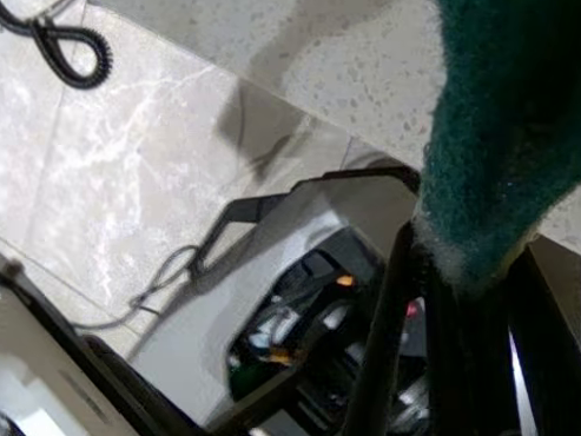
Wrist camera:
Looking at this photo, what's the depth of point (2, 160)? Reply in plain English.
1.60 m, roughly.
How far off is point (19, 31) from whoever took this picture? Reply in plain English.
Approximately 1.54 m.
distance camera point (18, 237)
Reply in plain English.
I'd estimate 1.60 m.
